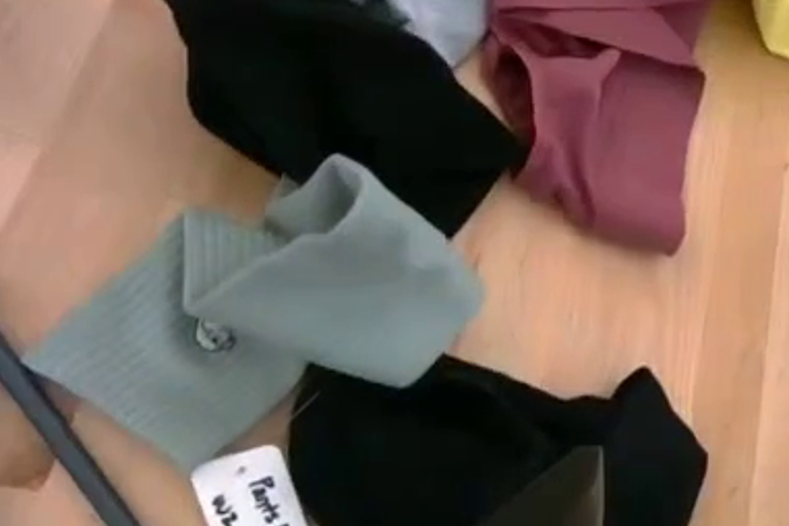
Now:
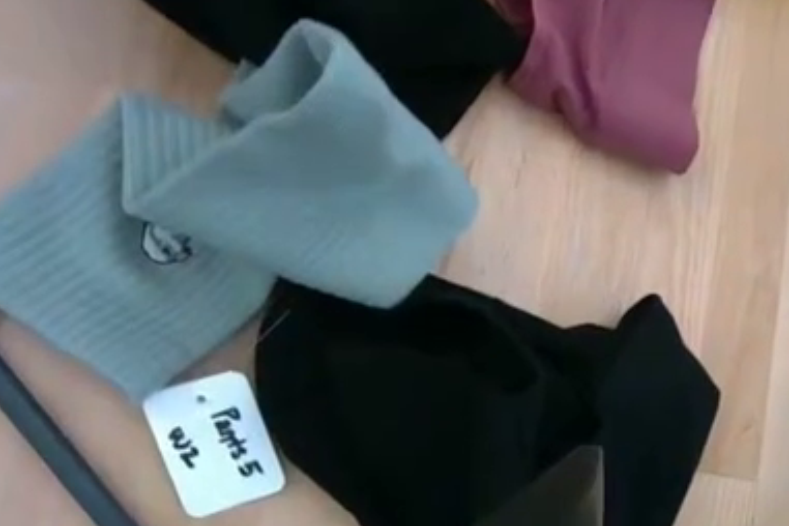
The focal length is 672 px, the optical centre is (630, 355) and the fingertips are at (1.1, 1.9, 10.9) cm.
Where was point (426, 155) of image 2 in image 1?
[438, 259]
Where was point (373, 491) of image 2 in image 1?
out of view
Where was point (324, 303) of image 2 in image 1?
[349, 384]
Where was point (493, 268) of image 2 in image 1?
[501, 345]
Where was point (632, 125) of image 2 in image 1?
[625, 215]
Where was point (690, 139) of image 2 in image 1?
[678, 226]
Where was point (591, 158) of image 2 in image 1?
[588, 244]
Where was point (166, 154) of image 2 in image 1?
[220, 263]
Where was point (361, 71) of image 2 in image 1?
[385, 200]
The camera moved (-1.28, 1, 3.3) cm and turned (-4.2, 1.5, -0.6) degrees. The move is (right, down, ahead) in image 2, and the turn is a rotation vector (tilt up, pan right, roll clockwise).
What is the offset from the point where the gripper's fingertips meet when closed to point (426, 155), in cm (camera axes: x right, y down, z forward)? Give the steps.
Match in image 1: (438, 259)
Lens distortion: small
With the camera's turn undone = (438, 259) rotated by (4.2, -1.5, 0.6) degrees = (417, 205)
Disparity in y = 205 − 155 = 50 px
Pixels from centre = 205 − 355 = -150 px
Depth = (focal length × move down − pixels from centre × move ahead) ÷ disparity = (672 × 1 − (-150) × 3.3) ÷ 50 = (672 − (-495)) ÷ 50 = 1167 ÷ 50 = 23.3 cm
Right of the camera = (x − centre x) × depth ÷ focal length = (426 − 630) × 23.3 ÷ 672 = -7.1 cm
Down from the camera = (y − centre y) × depth ÷ focal length = (155 − 355) × 23.3 ÷ 672 = -6.9 cm
From the fingertips = (right, down, depth) − fingertips = (-7.1, -6.9, 23.3) − (1.1, 1.9, 10.9) = (-8.2, -8.8, 12.4) cm
Between the fingers? no
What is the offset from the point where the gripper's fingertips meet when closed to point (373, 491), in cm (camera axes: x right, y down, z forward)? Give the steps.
Match in image 1: out of view, so can't triangulate
Depth ≈ 25.2 cm
Right of the camera = (x − centre x) × depth ÷ focal length = (373 − 630) × 25.2 ÷ 672 = -9.6 cm
Down from the camera = (y − centre y) × depth ÷ focal length = (491 − 355) × 25.2 ÷ 672 = 5.1 cm
From the fingertips = (right, down, depth) − fingertips = (-9.6, 5.1, 25.2) − (1.1, 1.9, 10.9) = (-10.7, 3.2, 14.3) cm
Between the fingers? no
